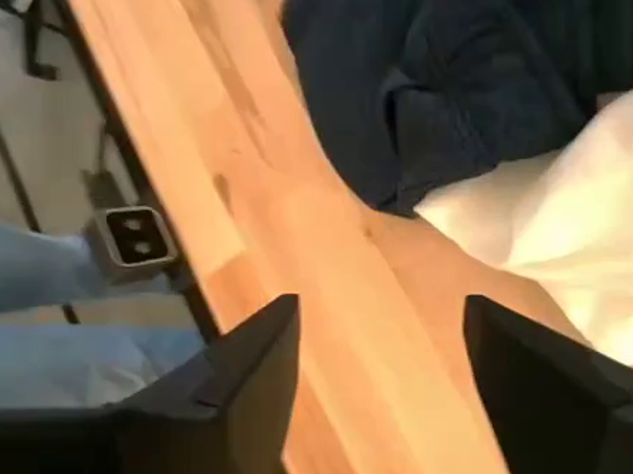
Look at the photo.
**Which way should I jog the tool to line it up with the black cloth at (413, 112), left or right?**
right

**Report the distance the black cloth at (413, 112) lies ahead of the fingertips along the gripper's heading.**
0.124 m

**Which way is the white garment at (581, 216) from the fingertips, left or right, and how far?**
0.095 m to the right

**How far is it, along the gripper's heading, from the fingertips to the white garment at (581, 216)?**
0.093 m

